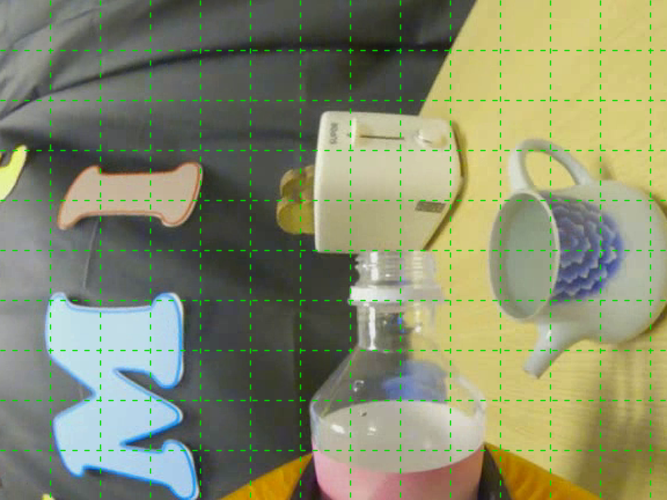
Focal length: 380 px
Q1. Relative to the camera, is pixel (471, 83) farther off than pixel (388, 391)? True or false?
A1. True

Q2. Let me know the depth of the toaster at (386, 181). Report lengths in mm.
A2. ~363 mm

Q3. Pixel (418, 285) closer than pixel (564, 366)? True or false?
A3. True

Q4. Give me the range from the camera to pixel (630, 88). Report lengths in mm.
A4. ~125 mm

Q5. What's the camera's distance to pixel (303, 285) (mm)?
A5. ~568 mm

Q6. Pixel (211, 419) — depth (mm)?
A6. ~480 mm

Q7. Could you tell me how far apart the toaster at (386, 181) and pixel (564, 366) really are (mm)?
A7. ~255 mm

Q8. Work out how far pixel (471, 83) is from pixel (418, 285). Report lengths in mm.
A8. ~340 mm

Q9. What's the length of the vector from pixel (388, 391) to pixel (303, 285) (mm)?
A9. ~472 mm

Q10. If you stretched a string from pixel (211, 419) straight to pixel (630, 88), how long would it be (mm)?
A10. ~618 mm

